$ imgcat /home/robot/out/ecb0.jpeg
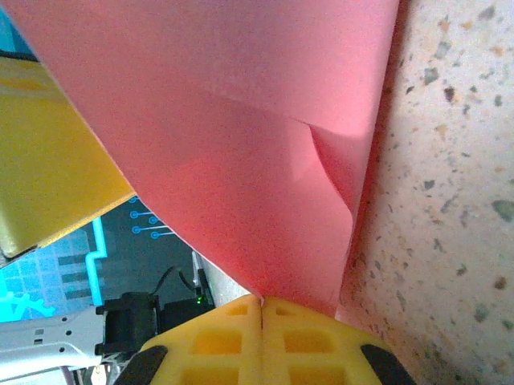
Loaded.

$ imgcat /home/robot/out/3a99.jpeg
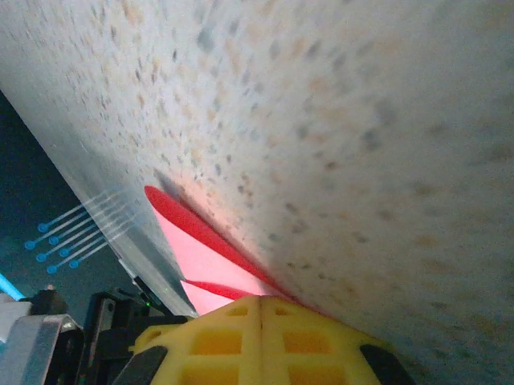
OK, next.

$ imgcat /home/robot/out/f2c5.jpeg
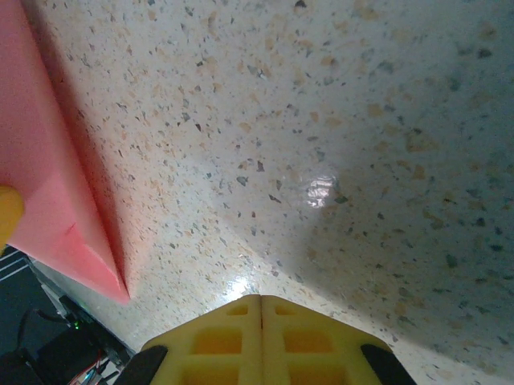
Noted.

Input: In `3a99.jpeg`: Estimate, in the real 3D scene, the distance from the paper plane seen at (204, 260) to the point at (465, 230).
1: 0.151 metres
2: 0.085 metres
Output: 2: 0.085 metres
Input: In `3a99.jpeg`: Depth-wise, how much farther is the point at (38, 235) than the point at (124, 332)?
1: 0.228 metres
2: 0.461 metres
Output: 2: 0.461 metres
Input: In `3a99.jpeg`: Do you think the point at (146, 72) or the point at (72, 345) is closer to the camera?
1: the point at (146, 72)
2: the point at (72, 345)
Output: 1: the point at (146, 72)
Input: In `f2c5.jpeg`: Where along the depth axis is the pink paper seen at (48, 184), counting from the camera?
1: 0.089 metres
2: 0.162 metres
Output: 2: 0.162 metres
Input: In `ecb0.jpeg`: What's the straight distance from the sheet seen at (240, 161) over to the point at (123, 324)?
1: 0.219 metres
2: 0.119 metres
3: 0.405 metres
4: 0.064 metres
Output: 3: 0.405 metres
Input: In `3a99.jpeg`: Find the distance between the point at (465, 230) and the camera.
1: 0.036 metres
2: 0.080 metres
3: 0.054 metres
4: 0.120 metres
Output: 1: 0.036 metres
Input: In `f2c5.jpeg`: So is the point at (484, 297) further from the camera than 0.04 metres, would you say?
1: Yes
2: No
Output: 1: Yes
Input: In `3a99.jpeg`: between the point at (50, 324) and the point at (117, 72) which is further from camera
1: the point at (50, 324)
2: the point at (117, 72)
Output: 1: the point at (50, 324)
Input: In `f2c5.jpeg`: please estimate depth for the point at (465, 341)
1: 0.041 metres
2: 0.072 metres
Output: 2: 0.072 metres
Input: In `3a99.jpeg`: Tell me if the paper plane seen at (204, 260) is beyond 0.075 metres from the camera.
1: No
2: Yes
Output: 2: Yes
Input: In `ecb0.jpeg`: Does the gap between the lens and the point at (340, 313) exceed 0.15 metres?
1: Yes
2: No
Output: 2: No
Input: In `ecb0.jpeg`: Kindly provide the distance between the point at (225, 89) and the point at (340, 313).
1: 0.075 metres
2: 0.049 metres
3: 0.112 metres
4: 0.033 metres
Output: 1: 0.075 metres
